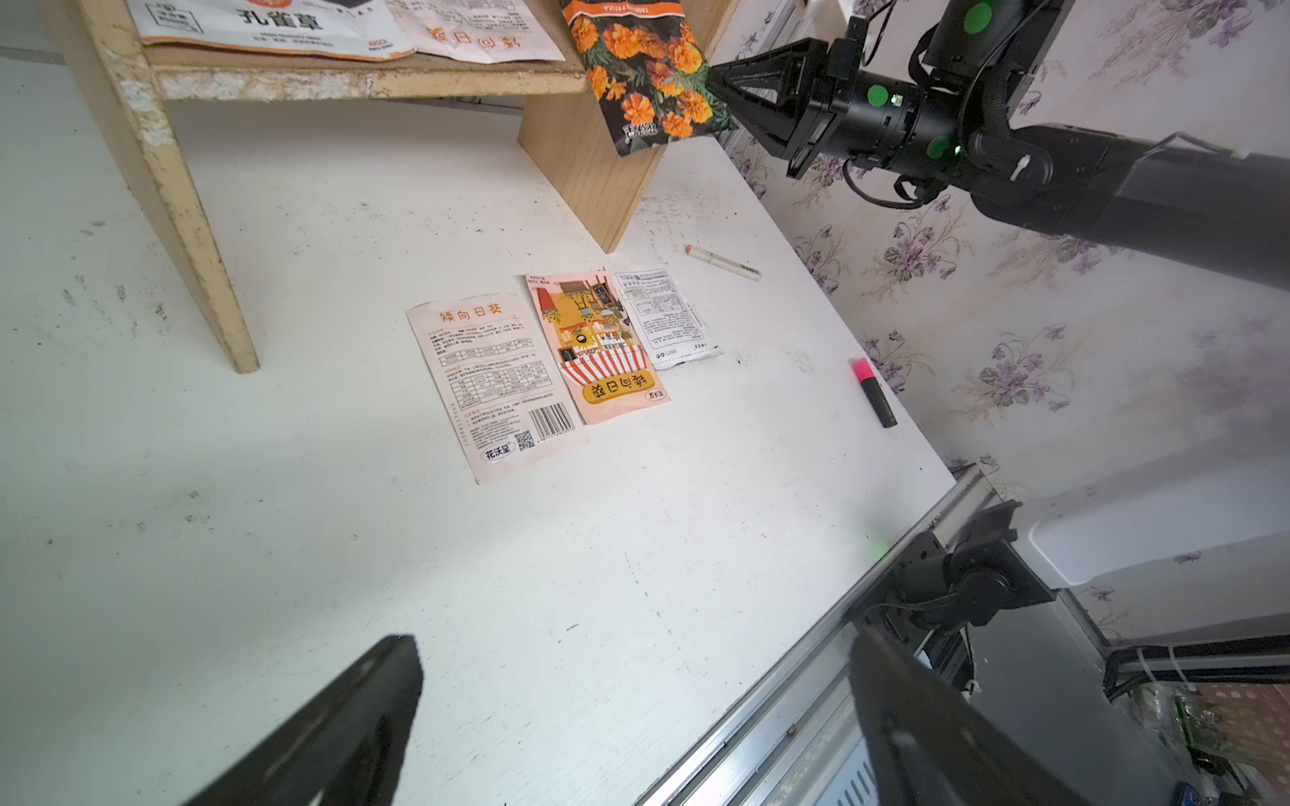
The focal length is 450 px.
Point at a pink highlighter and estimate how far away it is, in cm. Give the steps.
Pixel: (862, 367)
Endpoints: (857, 359), (891, 426)
Span in pixels = √((891 − 857)² + (426 − 359)²) = 75 px
Physical span ≈ 10.8 cm
Depth = focal length × physical span / span in pixels = 450 × 10.8 / 75 = 64.8 cm
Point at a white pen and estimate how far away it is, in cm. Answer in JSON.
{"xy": [705, 256], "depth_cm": 66.3}
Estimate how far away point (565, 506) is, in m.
0.40
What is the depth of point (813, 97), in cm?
32.9
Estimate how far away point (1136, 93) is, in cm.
53.4
